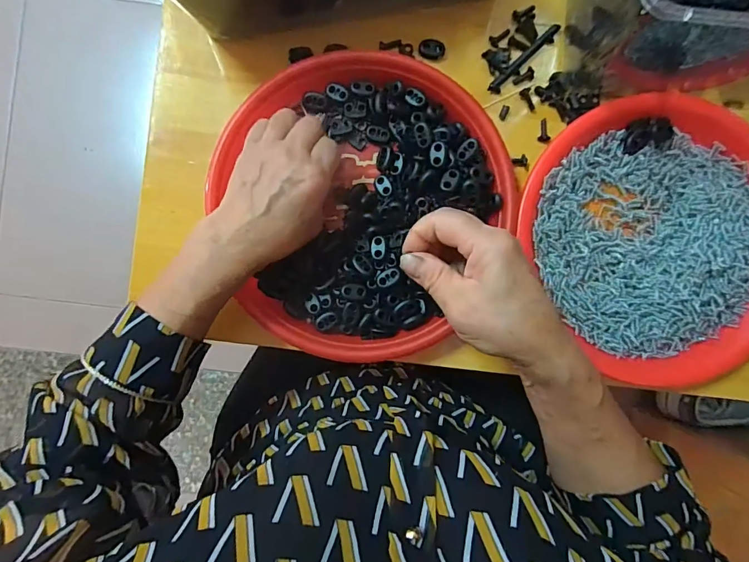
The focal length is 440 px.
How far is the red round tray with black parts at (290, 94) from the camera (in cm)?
35.1
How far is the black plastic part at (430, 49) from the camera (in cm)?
36.4
